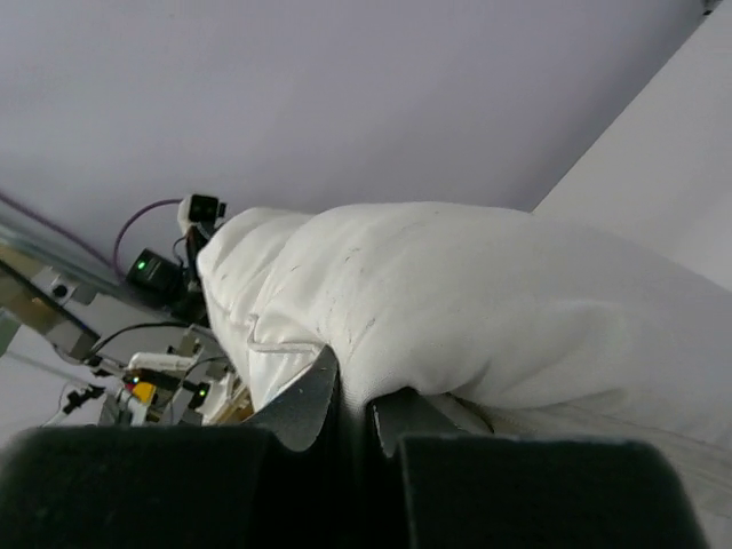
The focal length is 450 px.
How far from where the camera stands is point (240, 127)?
740 millimetres

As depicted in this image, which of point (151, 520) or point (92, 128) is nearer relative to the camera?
point (151, 520)

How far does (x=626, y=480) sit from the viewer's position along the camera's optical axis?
0.032 meters

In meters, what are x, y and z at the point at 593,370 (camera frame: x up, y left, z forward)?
(-0.023, -0.058, 0.114)

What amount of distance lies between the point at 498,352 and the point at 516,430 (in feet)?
0.094

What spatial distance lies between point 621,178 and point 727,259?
0.720 ft

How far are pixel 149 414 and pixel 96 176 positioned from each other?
0.403 metres

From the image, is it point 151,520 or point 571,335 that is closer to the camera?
point 151,520

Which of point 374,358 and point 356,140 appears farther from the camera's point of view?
point 356,140

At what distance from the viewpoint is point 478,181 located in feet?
2.773

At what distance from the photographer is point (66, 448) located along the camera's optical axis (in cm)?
3.3

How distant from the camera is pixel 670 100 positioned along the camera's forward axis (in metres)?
0.666

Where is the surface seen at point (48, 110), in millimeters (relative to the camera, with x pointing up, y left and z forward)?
(261, 493, 688)

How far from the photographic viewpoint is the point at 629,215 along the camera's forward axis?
2.042 feet

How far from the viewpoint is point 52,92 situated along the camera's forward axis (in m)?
0.677

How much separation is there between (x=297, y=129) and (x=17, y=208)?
1.616 feet

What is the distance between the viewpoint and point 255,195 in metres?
0.797
